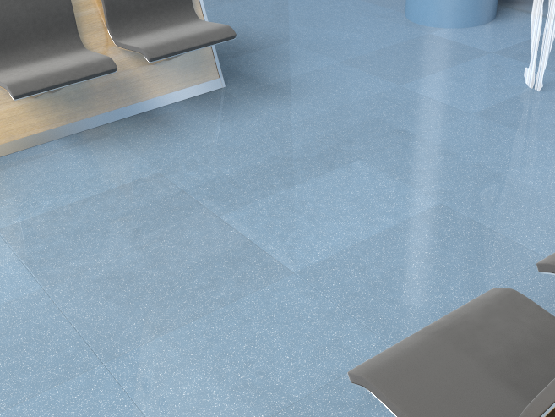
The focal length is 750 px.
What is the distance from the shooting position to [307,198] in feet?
10.1

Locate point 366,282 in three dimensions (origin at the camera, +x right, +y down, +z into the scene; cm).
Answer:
(30, 25, 257)

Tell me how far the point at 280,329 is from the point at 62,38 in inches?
79.0

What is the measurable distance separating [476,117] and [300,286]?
1584 millimetres

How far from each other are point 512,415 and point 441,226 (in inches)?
54.1

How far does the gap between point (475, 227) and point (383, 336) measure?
2.41 feet

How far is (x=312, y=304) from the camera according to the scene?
2479mm

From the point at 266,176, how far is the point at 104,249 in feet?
2.63

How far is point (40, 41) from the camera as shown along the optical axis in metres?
3.54

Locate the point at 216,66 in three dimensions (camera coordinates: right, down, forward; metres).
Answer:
(-0.33, -0.78, 4.11)

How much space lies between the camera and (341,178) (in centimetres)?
321

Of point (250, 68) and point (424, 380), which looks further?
point (250, 68)

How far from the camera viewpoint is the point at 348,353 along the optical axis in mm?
2270

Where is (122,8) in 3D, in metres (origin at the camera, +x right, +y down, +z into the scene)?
(-0.78, -1.00, 3.73)

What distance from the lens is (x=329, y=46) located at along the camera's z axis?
463 cm

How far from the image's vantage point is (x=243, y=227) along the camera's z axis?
2.90m

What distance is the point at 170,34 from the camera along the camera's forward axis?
3.71m

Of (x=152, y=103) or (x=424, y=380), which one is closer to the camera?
(x=424, y=380)

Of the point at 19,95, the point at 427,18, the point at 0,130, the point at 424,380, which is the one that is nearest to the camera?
the point at 424,380

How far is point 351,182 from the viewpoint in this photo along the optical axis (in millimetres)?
3171

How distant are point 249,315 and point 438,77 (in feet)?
7.27

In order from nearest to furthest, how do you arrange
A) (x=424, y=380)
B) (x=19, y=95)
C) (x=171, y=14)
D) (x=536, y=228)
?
(x=424, y=380), (x=536, y=228), (x=19, y=95), (x=171, y=14)
